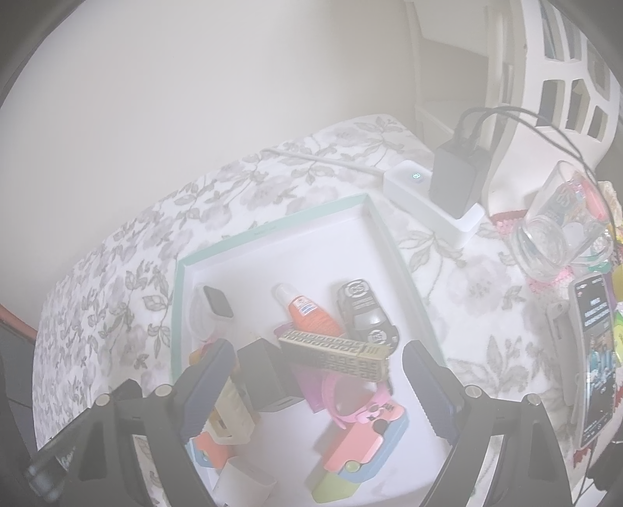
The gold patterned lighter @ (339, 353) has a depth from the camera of 14.2 centimeters.
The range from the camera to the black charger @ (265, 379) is 15.3 centimeters.
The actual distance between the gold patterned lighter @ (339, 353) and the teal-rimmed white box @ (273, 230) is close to 15.3 centimeters.
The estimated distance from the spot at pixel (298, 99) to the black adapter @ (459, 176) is 32.2 centimeters.
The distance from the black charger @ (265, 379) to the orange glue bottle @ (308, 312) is 6.4 centimeters.
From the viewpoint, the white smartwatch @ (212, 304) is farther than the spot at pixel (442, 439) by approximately 7.0 centimeters.
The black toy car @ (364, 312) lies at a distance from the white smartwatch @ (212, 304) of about 13.4 centimeters.
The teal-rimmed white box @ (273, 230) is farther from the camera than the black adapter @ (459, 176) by 9.2 centimeters.
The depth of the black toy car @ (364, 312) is 16.2 centimeters.
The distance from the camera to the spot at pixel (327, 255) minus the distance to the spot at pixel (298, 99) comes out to -9.7 centimeters.
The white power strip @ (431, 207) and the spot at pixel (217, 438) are 27.3 centimeters apart.
